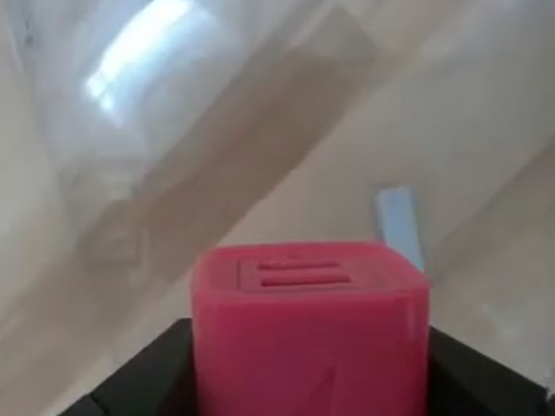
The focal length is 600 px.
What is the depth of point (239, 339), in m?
0.080
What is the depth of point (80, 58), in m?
0.151
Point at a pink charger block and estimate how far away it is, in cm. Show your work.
Position in the image: (309, 392)
Edge pixels: (198, 402), (426, 402)
Size in pixels = 426 − 198 = 228 px
True size ≈ 3.2 cm
Depth = focal length × true size / size in pixels = 600 × 3.2 / 228 = 8.4 cm
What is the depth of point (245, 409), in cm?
8.1
